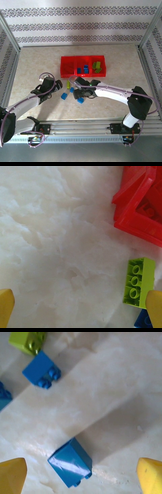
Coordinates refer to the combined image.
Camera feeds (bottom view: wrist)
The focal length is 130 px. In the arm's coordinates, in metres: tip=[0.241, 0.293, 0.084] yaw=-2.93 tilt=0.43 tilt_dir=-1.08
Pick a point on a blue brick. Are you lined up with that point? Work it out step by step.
Blue brick: pixel (70, 466)
Spot straight below the gripper: (88, 440)
Gap right in the picture ≈ -0.017 m
Gap up in the picture ≈ -0.020 m
Picture right, in the arm's axes = (cos(yaw), sin(yaw)) = (cos(-2.93), sin(-2.93)) = (-0.978, -0.210)
Picture up, in the arm's axes = (-sin(yaw), cos(yaw)) = (0.210, -0.978)
Move = gap right × picture right + gap up × picture up = -0.017 × (-0.978, -0.210) + (-0.020) × (0.210, -0.978) = (0.012, 0.023) m
New position = tip + move = (0.241, 0.293) + (0.012, 0.023) = (0.253, 0.316) m
Length of the move = √(0.012² + 0.023²) = 0.026 m
Lined up (within 0.02 m)? 0.026 ≥ 0.02, so no
